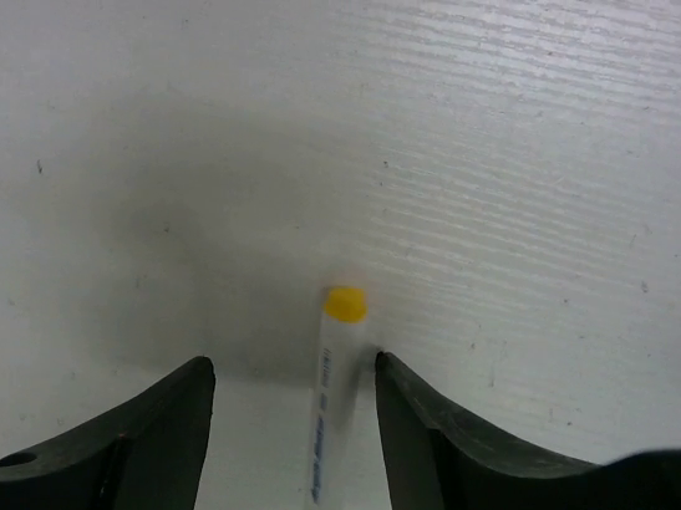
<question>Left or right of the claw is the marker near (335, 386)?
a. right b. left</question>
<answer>a.</answer>
